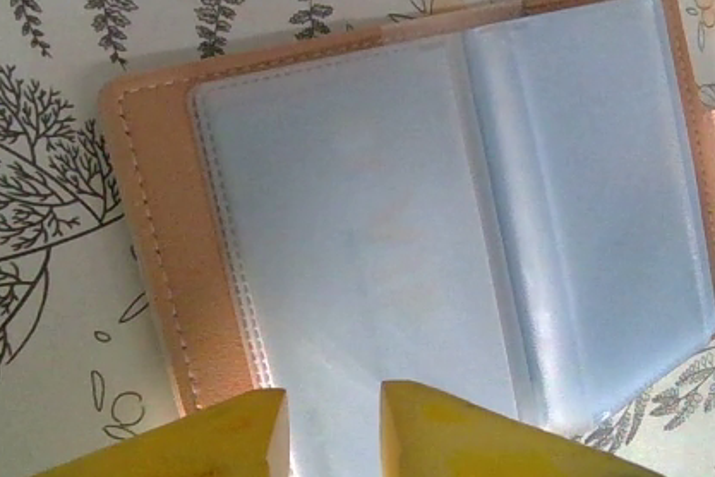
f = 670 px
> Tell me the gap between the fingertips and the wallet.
0.060 meters
